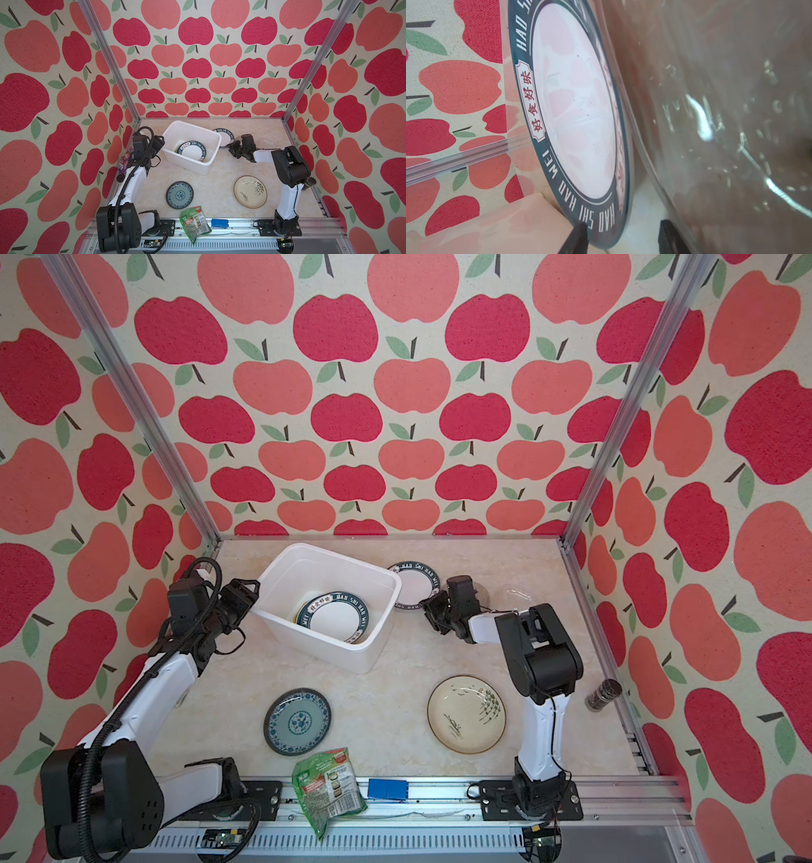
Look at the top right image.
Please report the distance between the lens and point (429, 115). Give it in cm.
Somewhere near 48.6 centimetres.
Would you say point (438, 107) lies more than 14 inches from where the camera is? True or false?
True
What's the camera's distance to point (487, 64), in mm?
The depth is 425 millimetres.
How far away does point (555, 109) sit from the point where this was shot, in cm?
18.0 centimetres, roughly.
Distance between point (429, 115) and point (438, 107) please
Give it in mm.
Just about 31 millimetres.
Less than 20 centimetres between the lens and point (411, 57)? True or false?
False
